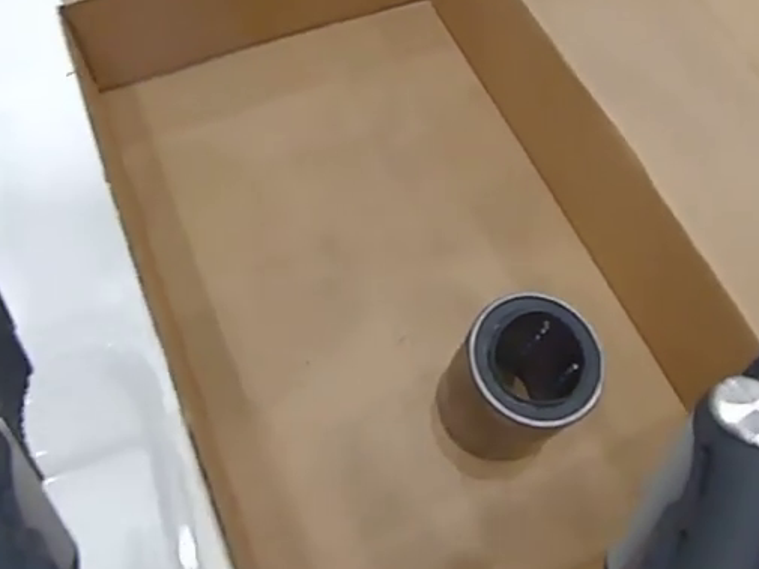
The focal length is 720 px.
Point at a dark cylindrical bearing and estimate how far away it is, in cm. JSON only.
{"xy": [532, 346], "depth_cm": 28.2}
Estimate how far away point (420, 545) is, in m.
0.29
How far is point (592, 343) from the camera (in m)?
0.27
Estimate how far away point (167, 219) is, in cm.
35.6
